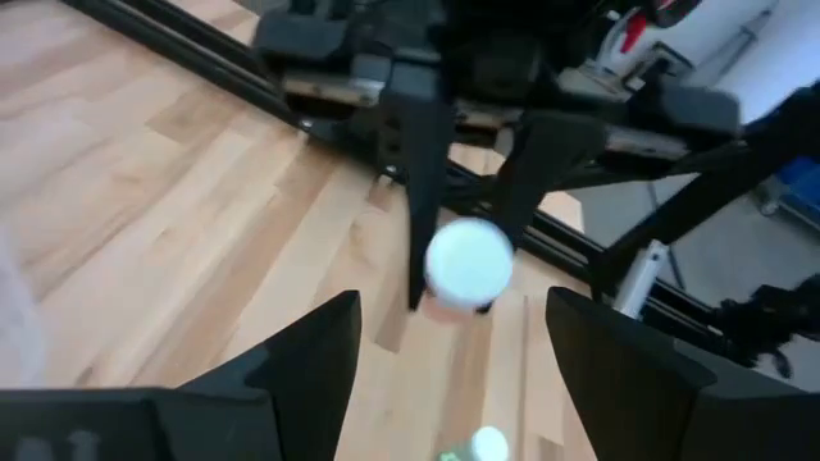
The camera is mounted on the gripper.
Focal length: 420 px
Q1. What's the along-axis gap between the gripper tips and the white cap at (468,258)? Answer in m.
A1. 0.018 m.

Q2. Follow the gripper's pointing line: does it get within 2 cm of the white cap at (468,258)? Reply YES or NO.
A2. YES.

